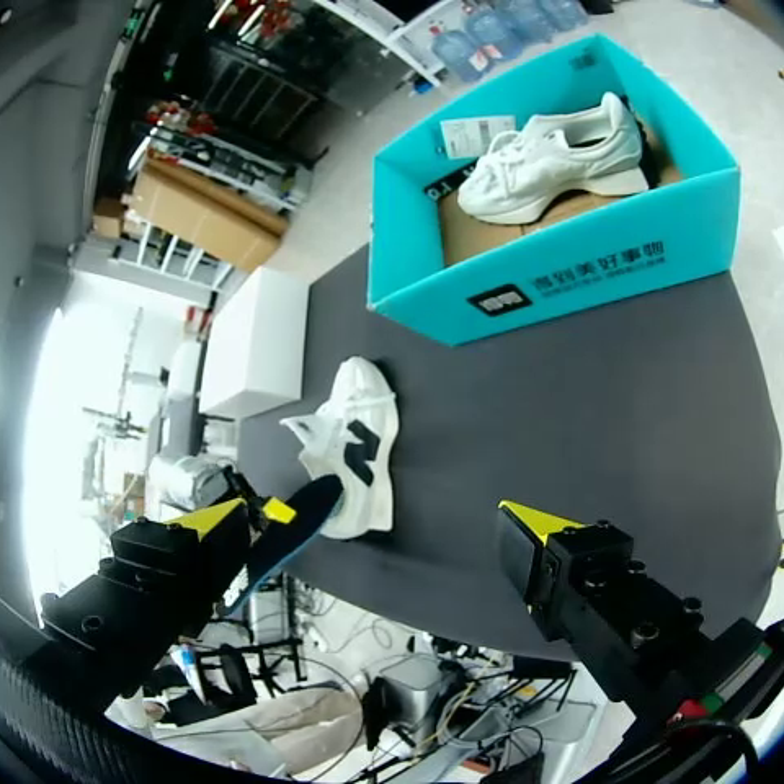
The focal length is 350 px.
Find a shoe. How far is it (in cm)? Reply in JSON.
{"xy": [348, 436], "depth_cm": 49.5}
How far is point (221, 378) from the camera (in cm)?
81.6
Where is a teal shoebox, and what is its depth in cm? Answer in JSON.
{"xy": [598, 260], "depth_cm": 24.8}
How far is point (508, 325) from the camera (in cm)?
39.9
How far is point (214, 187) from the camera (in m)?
2.754
